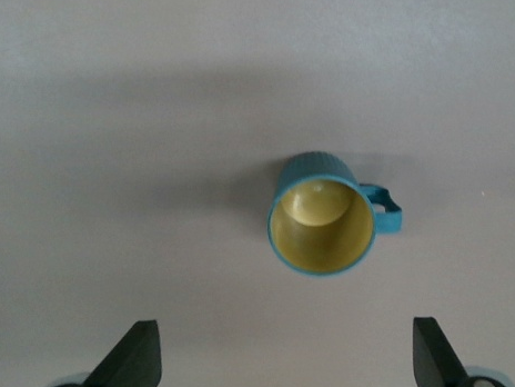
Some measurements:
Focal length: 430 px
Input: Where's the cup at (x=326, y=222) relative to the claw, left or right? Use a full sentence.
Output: The cup at (x=326, y=222) is positioned to the gripper's right.
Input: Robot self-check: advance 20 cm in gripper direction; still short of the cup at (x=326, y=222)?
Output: Yes.
